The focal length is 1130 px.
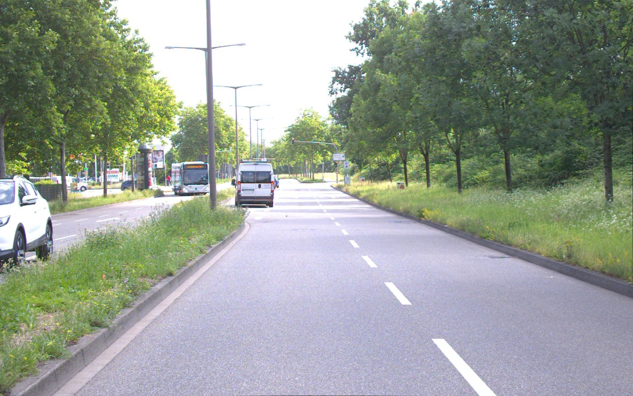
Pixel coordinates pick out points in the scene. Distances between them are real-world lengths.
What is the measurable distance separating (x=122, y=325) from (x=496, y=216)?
2172 centimetres

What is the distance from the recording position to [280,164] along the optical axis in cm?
6305

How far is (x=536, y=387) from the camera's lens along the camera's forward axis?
8.39 meters

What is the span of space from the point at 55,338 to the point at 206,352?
1.62 m

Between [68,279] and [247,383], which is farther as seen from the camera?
[68,279]

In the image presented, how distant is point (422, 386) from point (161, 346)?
287cm

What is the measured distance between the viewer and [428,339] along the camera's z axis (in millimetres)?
10923

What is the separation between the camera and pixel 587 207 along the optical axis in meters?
32.0

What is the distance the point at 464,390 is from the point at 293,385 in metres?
1.26

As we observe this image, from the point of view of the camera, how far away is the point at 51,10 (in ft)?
181

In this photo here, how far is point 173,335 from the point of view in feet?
36.0

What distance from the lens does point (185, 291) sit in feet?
50.3

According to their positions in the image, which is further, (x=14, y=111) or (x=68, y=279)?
(x=14, y=111)

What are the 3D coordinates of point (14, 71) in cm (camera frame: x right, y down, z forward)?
(-1378, -561, 5193)

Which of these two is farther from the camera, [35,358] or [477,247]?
[477,247]

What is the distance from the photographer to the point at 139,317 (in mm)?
11511

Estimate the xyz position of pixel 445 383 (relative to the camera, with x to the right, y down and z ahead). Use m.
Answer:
(0.99, 1.41, 8.48)

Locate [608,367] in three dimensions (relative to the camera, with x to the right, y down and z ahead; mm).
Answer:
(2423, 1419, 9306)

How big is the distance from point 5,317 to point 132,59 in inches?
1982

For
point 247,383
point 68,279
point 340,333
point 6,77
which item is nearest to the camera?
point 247,383

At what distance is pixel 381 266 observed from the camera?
19.6 metres

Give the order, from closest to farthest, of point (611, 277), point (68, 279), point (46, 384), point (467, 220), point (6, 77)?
point (46, 384) → point (68, 279) → point (611, 277) → point (467, 220) → point (6, 77)

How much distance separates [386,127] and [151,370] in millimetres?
71539
